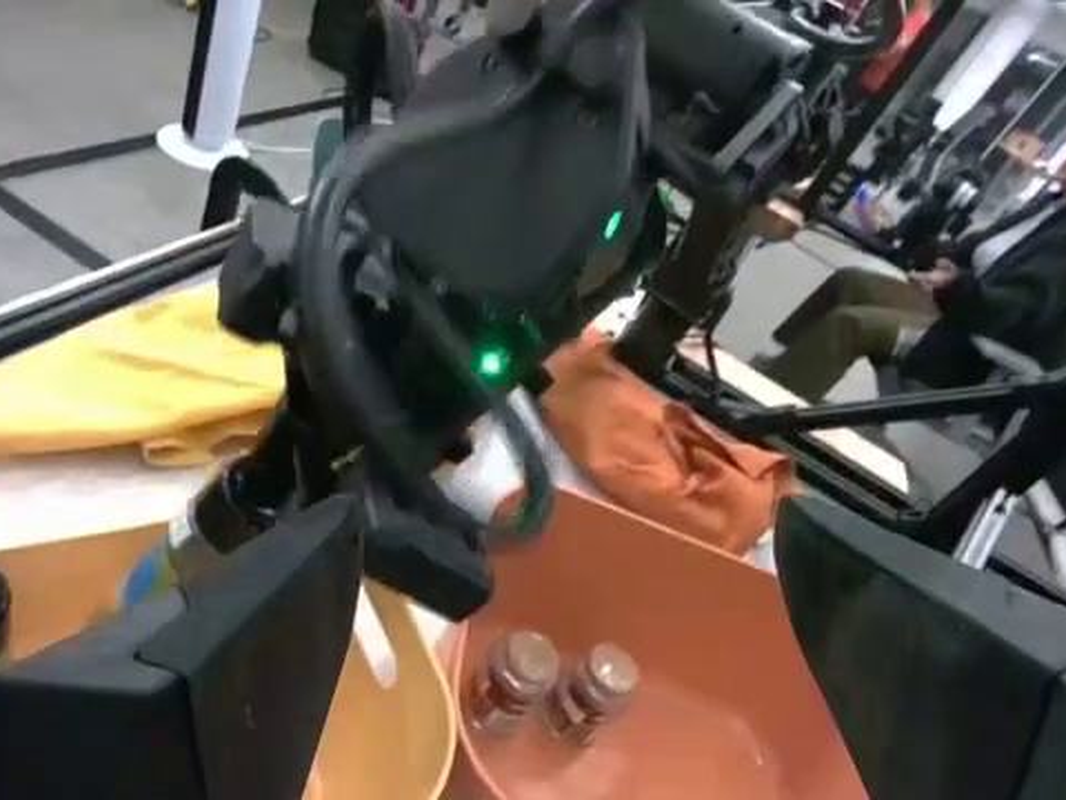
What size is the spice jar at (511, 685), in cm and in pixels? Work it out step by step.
Physical size ≈ 6.3 cm
Opposite edges: (486, 731), (539, 635)
Size in the image = √((539 − 486)² + (731 − 635)²) = 110 px
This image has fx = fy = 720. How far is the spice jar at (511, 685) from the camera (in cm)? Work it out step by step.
Depth = focal length × physical size ÷ size in the image = 720 × 6.3 ÷ 110 = 41.2 cm
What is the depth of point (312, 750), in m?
0.087
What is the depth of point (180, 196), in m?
2.322
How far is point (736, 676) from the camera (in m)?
0.479
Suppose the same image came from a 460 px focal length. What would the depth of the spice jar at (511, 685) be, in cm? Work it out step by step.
Depth = focal length × physical size ÷ size in the image = 460 × 6.3 ÷ 110 = 26.3 cm
